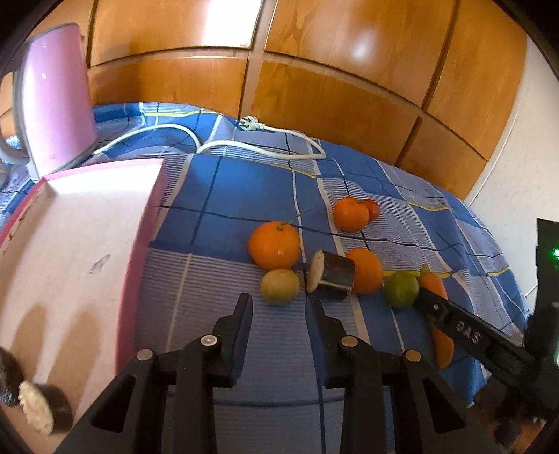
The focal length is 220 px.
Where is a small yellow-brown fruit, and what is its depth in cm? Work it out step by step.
Pixel: (280, 284)
Edge pixels: (260, 286), (299, 286)
Apparent size = 299 − 260 = 39 px
Real size ≈ 2.6 cm
Distance from the camera = focal length × real size / apparent size = 220 × 2.6 / 39 = 14.7 cm
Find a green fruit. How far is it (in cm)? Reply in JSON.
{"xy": [400, 287], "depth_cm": 15.6}
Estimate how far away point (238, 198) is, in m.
0.215
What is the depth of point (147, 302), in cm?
12.1
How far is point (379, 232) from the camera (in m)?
0.241
